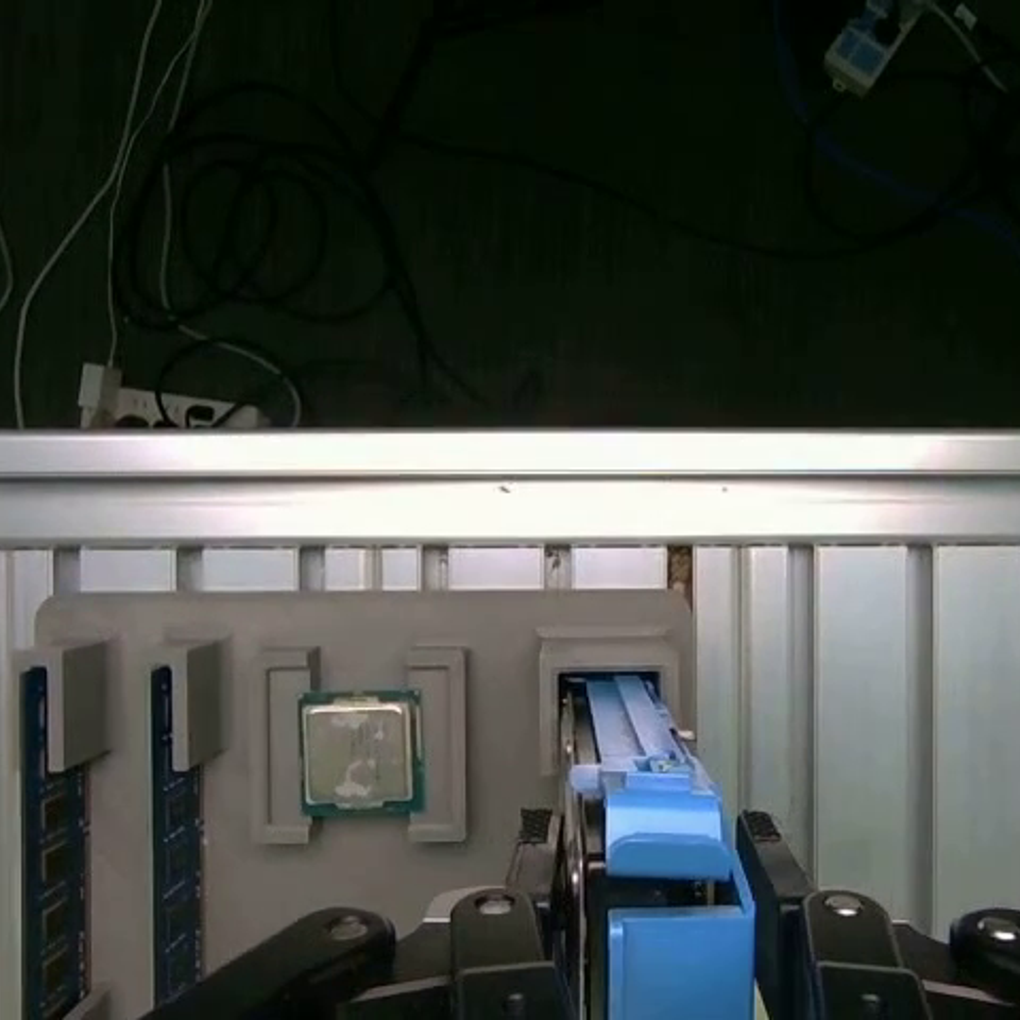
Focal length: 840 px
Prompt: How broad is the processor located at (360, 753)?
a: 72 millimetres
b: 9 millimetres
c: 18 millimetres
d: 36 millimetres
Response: d

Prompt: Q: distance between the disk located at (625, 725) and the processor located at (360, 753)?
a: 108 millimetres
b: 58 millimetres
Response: a

